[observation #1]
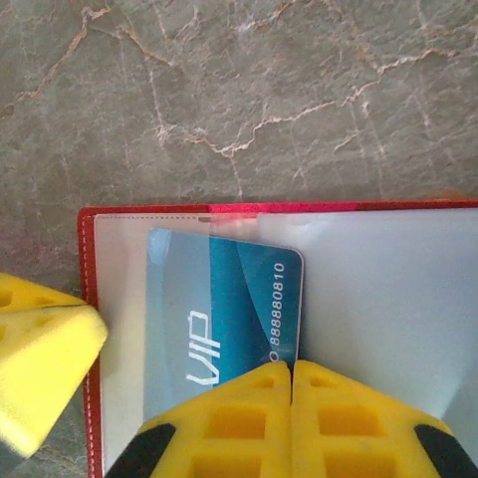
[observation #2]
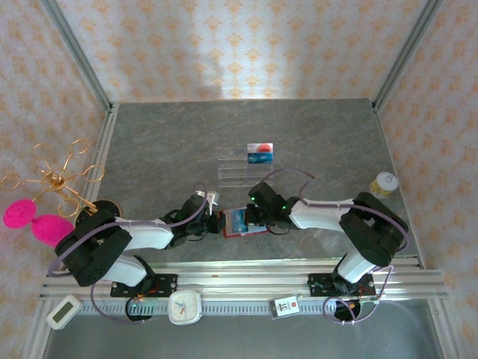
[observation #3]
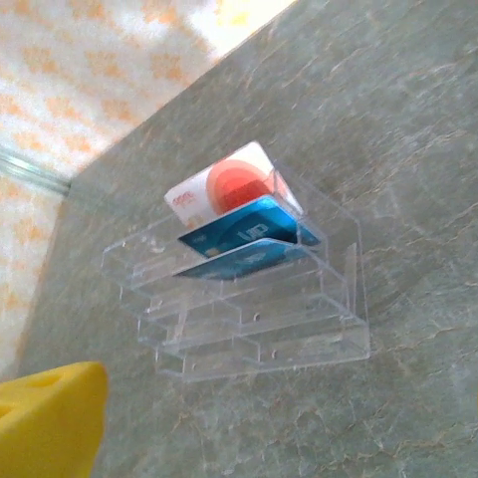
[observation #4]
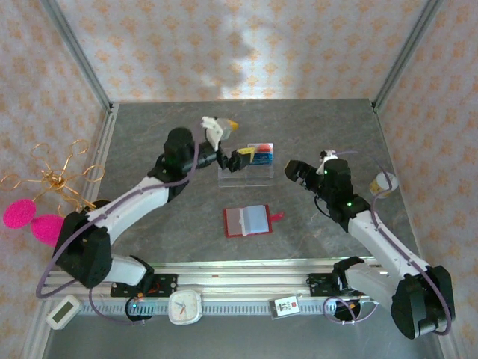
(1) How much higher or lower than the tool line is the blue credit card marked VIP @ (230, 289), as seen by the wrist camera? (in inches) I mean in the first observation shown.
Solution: up: 0.6
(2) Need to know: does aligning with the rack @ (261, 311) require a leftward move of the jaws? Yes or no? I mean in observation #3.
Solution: yes
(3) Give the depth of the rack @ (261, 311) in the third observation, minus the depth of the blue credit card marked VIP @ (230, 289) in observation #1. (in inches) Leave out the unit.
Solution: 8.4
